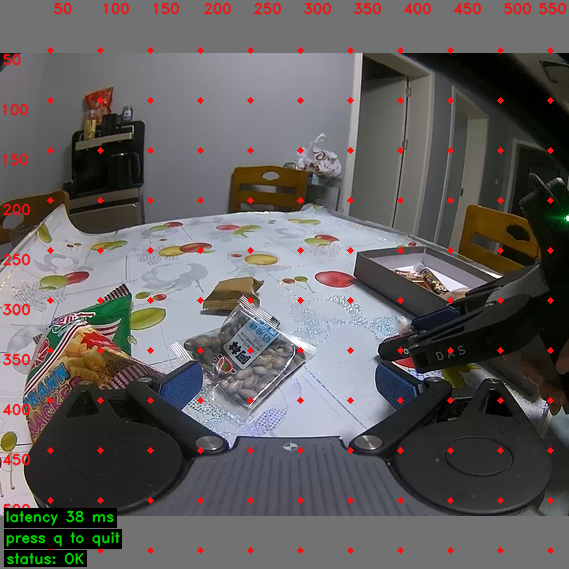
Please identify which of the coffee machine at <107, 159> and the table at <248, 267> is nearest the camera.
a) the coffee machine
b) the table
b
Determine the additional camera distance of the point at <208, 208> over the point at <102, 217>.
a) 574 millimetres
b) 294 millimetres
a
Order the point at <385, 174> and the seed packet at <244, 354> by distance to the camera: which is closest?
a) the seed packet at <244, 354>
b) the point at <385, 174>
a
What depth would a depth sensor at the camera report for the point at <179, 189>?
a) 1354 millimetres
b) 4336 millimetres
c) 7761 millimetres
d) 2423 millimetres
a
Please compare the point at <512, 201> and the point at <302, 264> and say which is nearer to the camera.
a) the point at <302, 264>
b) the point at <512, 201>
a
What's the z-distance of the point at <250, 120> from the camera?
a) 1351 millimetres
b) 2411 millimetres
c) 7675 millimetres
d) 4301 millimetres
a
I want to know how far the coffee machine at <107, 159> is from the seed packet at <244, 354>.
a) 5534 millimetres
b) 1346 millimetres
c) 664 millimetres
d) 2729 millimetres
b
